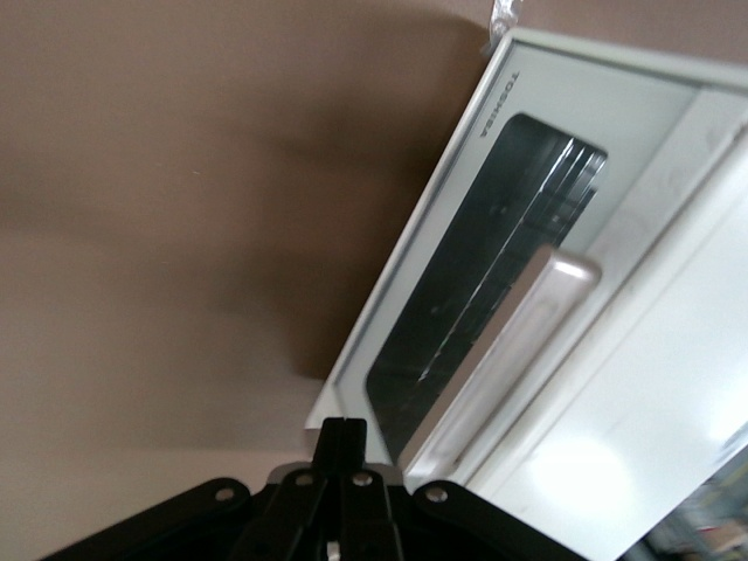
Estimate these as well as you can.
What's the camera depth reading for the silver bar handle? 0.190m
the silver bar handle how wide 0.025m
